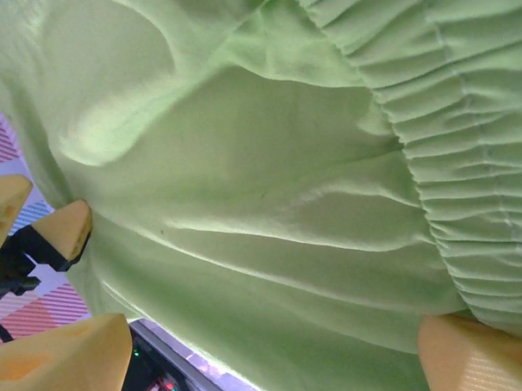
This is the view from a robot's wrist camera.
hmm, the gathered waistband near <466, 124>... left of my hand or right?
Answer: Right
